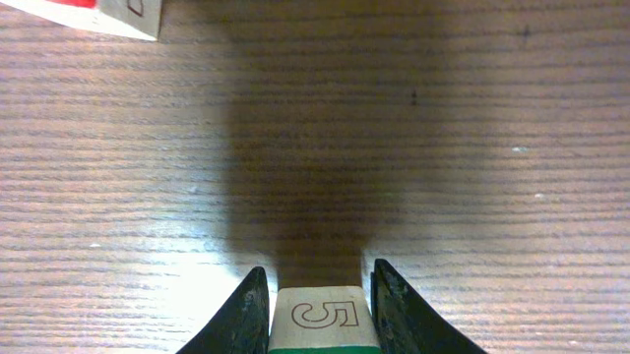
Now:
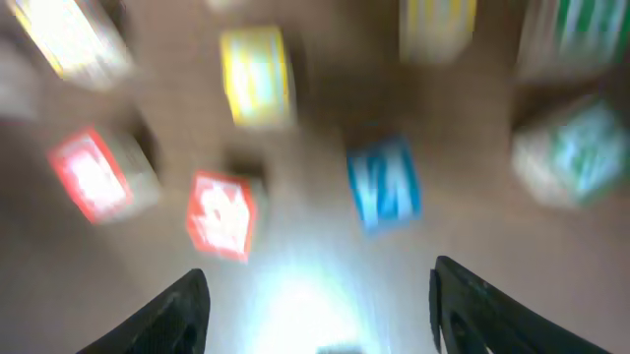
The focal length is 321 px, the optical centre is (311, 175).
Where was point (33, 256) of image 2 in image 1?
out of view
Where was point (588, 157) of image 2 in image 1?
out of view
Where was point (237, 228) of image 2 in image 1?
out of view
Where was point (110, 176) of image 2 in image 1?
out of view
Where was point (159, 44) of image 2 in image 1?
out of view
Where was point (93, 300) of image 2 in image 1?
out of view
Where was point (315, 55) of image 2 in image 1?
out of view
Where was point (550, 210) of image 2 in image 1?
out of view
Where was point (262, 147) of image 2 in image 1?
out of view
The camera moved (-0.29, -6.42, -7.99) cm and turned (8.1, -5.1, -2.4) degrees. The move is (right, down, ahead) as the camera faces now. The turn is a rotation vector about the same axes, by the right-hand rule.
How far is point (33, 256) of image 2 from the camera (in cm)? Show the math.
Match in image 1: out of view, so can't triangulate
Depth ≈ 20.2 cm
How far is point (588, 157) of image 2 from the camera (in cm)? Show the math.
Match in image 1: out of view, so can't triangulate
Depth ≈ 14.0 cm
